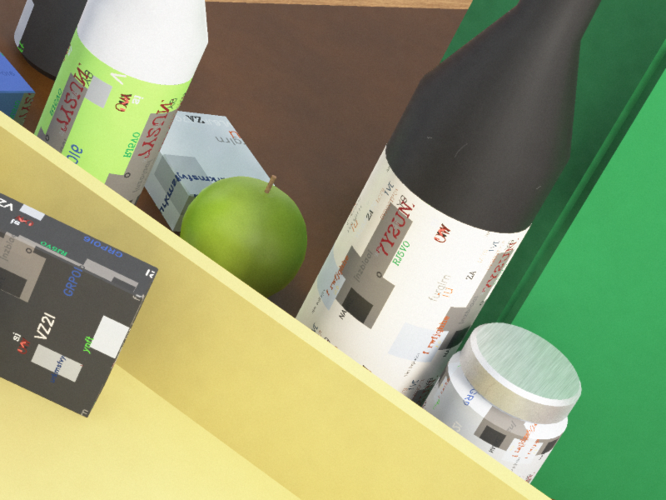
(1) How far back from the lens is the jar at (x=507, y=396)? Round it. Don't use digits.
Solution: twenty-nine inches
(2) is the jar at (x=507, y=396) thinner than 4.9 inches across
Solution: yes
